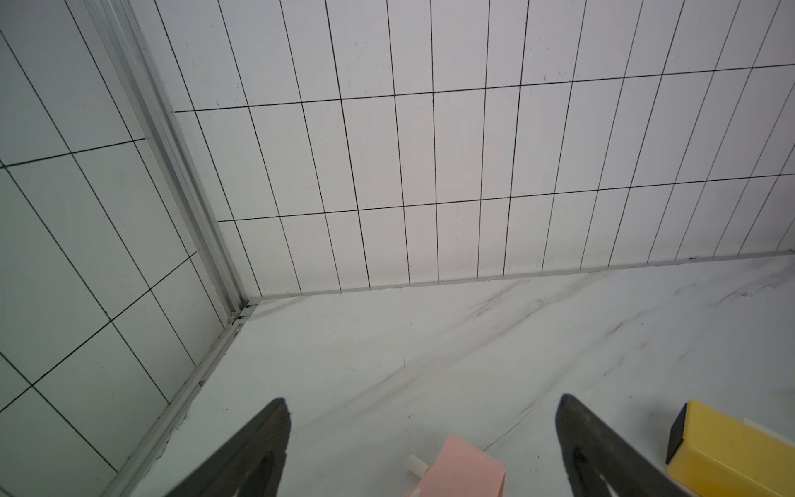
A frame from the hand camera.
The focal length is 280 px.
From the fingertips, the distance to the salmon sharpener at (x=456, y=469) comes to 6.2 inches.
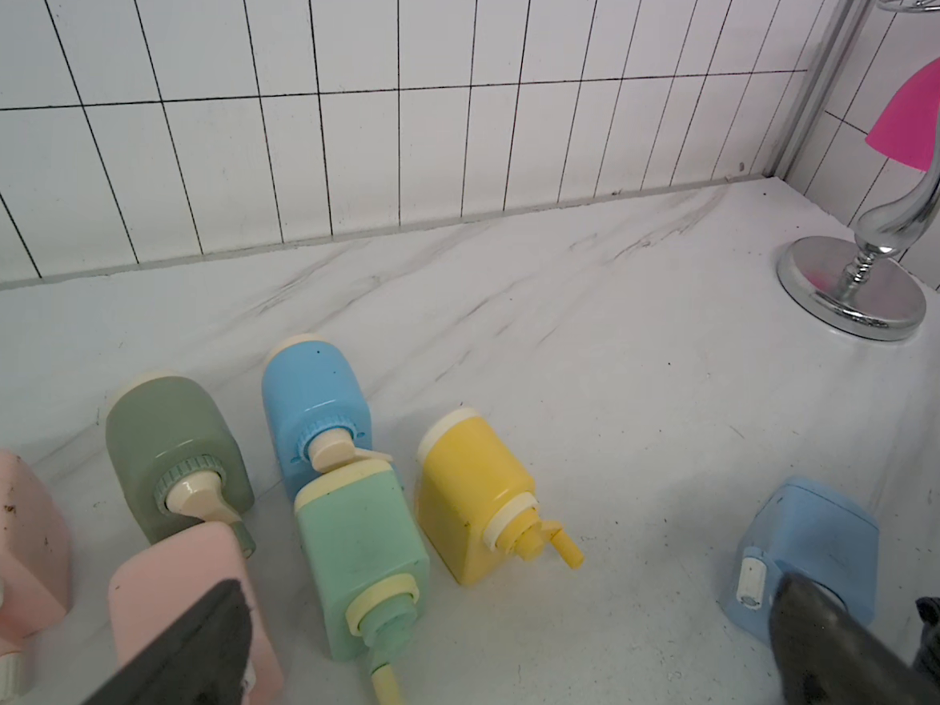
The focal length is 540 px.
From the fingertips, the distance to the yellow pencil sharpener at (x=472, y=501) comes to 7.9 inches.
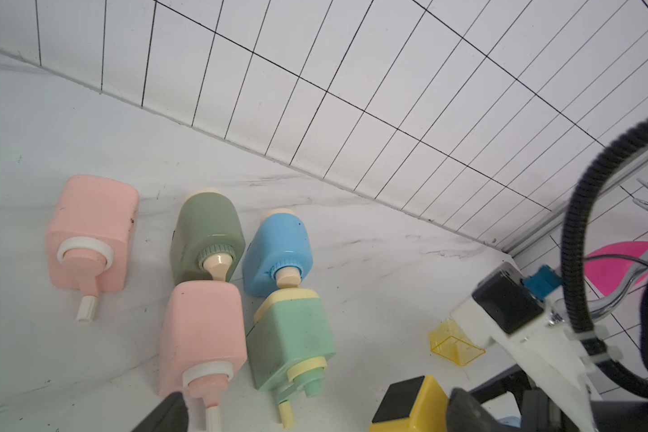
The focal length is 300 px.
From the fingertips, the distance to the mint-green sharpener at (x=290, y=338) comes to 6.3 inches.
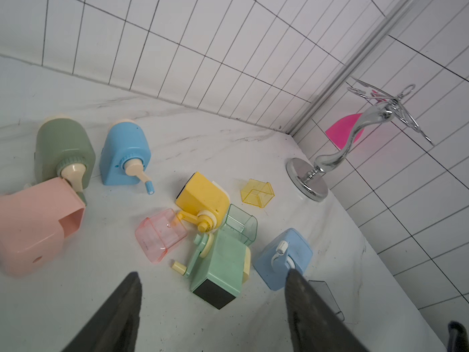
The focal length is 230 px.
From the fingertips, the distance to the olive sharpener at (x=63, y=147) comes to 9.6 inches.
